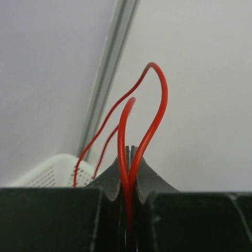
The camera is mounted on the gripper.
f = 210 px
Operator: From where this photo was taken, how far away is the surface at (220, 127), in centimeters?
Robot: About 41.2 centimeters from the camera.
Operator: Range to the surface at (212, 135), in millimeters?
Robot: 427 millimeters, roughly.
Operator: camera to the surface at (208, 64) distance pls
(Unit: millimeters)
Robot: Its depth is about 376 millimeters.
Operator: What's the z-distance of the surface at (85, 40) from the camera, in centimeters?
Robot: 36.8 centimeters.
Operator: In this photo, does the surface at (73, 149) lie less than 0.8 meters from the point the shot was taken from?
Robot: yes
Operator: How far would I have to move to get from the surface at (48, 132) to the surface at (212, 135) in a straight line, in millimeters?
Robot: Estimated: 343 millimeters.
